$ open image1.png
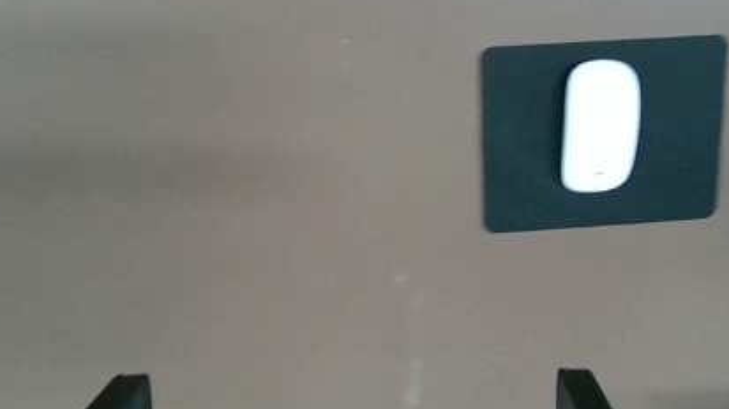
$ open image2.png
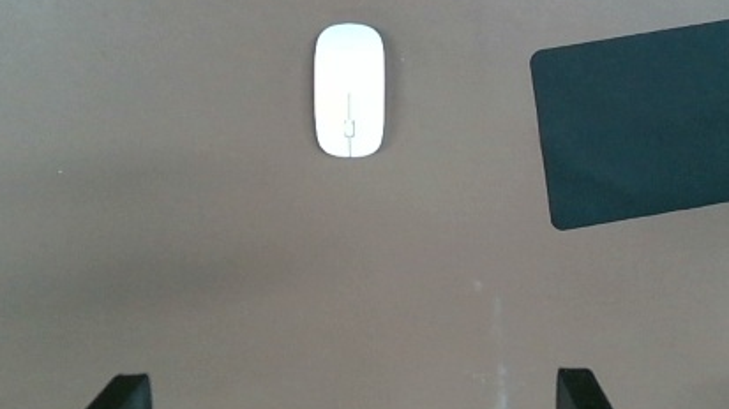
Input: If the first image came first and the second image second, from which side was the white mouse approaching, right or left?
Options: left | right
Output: right
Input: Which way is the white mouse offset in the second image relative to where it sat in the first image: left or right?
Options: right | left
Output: left
